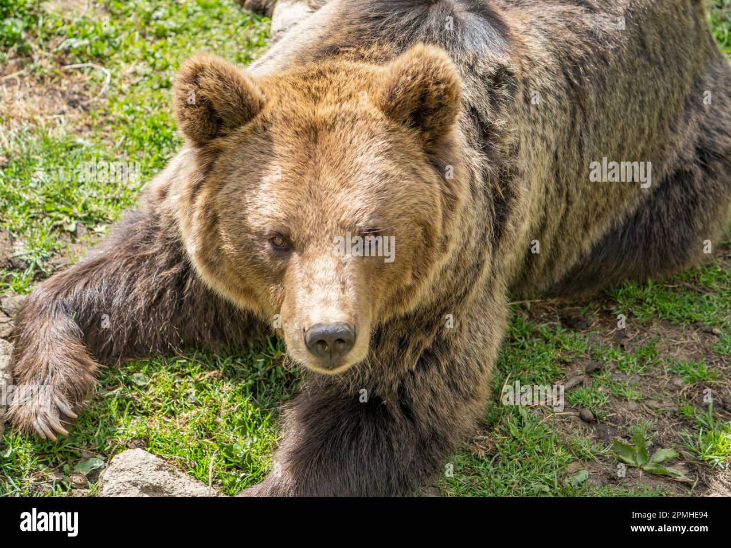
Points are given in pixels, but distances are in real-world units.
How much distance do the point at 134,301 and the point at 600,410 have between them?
3.15m

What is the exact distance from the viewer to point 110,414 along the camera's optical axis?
526cm

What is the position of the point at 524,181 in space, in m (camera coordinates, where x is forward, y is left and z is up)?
(5.37, -1.01, 0.59)

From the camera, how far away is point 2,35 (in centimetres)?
740

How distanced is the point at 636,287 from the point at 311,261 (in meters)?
3.53

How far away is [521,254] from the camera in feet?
19.5

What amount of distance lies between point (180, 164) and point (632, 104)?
328 cm

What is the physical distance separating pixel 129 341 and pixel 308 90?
2179 mm

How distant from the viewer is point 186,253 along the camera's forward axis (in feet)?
17.5

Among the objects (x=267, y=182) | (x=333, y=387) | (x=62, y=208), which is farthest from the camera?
(x=62, y=208)

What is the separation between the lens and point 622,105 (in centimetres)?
606

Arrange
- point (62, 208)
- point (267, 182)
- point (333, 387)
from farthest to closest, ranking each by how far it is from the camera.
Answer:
point (62, 208) → point (333, 387) → point (267, 182)

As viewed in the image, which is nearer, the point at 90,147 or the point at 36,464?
the point at 36,464

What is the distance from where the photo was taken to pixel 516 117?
17.1 feet

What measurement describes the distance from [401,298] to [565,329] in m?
2.11

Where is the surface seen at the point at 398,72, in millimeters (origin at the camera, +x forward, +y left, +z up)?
(4328, -171, 1034)

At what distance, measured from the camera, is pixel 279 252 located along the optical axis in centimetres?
425

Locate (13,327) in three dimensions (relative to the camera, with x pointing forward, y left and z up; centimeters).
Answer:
(554, 231, -35)

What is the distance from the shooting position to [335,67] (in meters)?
4.65

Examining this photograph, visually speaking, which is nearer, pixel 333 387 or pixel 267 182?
pixel 267 182

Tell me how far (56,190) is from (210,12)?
253cm

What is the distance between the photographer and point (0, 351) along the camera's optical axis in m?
5.31

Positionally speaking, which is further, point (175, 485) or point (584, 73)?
point (584, 73)
